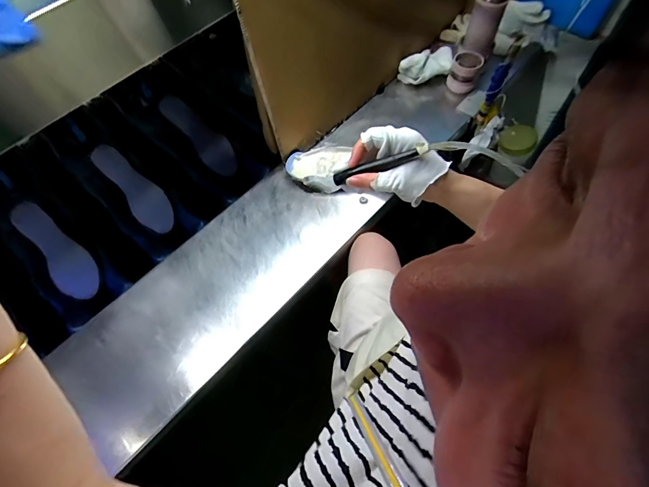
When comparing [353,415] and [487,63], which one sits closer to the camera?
[353,415]

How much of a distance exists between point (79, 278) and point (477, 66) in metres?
0.98

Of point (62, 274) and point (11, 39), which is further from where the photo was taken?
point (62, 274)

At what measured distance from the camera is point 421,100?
2.933ft

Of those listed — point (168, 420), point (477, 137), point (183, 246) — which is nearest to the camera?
point (168, 420)

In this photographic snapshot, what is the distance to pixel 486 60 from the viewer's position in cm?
84.3

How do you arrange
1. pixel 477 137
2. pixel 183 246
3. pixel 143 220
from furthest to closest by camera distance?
pixel 477 137, pixel 143 220, pixel 183 246

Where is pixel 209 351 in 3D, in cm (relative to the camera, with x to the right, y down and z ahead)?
(-19.6, 18.4, 61.6)

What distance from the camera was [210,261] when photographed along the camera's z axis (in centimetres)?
68.5

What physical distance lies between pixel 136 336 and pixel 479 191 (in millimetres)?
595

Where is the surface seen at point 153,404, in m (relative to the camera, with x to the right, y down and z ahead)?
(-0.275, 0.258, 0.580)

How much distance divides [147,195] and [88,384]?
0.39 meters

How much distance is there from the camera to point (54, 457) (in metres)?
0.22

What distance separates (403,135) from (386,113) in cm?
54.0

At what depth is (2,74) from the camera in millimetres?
719

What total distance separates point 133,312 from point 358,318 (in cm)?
40.2

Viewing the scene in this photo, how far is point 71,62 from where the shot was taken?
731 millimetres

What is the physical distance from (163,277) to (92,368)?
0.18 m

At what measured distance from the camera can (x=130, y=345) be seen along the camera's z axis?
62.5 cm

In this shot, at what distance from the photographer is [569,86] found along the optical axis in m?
1.06

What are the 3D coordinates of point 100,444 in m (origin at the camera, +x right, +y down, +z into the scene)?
(-0.339, 0.303, 0.545)

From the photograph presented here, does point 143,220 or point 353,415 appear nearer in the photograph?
point 353,415

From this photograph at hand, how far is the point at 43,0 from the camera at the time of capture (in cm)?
41.8
